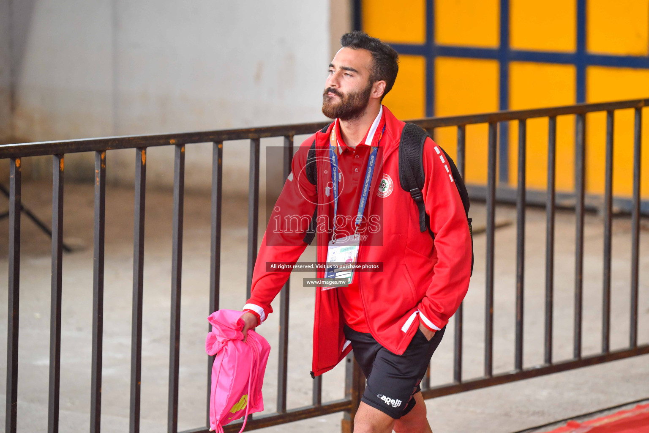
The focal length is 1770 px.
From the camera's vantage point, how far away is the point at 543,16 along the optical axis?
17.7 metres

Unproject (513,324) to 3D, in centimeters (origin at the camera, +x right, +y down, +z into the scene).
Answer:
(125, 72, 1176)

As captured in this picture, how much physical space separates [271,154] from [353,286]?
517 cm

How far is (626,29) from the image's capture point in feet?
55.1

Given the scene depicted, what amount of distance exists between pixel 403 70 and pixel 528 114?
11.5m

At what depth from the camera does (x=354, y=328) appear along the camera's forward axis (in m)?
6.25

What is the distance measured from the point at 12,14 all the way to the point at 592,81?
26.7 ft

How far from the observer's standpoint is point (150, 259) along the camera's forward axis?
15.2 metres

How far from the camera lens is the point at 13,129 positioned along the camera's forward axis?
73.8ft

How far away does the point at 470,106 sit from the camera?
1898 cm

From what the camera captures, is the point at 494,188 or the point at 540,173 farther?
the point at 540,173

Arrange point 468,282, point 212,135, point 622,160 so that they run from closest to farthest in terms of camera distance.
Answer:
point 468,282, point 212,135, point 622,160

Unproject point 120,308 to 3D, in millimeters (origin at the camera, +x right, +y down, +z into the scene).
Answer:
(-1439, 650, 12484)

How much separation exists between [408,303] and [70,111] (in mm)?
16397

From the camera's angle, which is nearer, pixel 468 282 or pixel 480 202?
pixel 468 282

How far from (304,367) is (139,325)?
10.9 ft

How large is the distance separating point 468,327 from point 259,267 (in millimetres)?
5582

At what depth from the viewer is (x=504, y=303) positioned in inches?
497

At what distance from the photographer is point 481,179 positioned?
1912 cm

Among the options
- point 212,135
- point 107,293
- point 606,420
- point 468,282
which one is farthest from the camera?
point 107,293

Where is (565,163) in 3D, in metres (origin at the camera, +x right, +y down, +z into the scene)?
(2.46, -0.54, 18.05)

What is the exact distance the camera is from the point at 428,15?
19047 millimetres

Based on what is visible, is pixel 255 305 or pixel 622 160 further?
pixel 622 160
